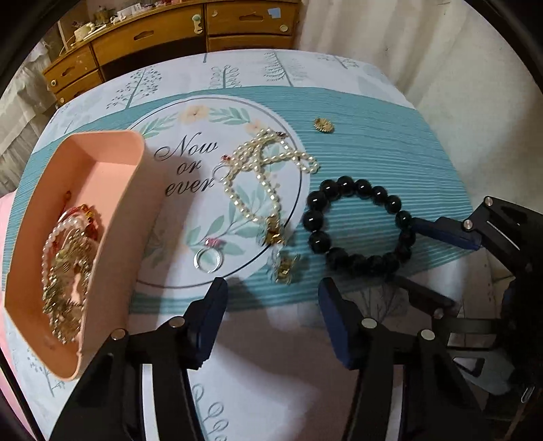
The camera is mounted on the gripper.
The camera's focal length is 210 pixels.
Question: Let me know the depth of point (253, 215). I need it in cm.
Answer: 14.3 centimetres

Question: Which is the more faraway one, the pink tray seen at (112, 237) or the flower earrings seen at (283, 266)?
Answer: the flower earrings

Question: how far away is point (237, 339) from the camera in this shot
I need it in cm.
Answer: 11.6 centimetres

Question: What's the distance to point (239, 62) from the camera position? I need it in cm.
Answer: 22.5 centimetres

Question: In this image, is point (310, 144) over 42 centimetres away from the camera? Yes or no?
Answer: no

